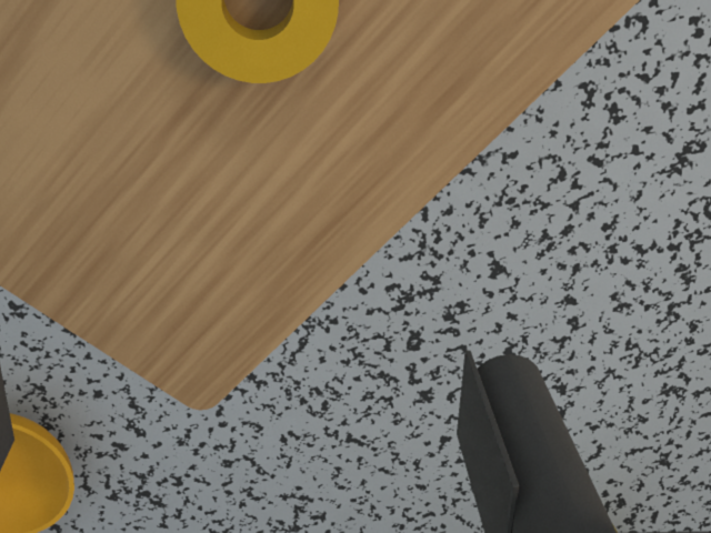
Q1. Would you say the surface at (147, 42) or the bowl at (29, 483) is farther from the camera?
A. the surface at (147, 42) B. the bowl at (29, 483)
A1. B

Q2. How far from the camera would you say the surface at (523, 61) is?
A. 21.1 centimetres B. 40.9 centimetres
A2. B

Q3. Tell me the distance from the camera to the surface at (461, 74).
A. 40.9 centimetres B. 19.8 centimetres
A3. A

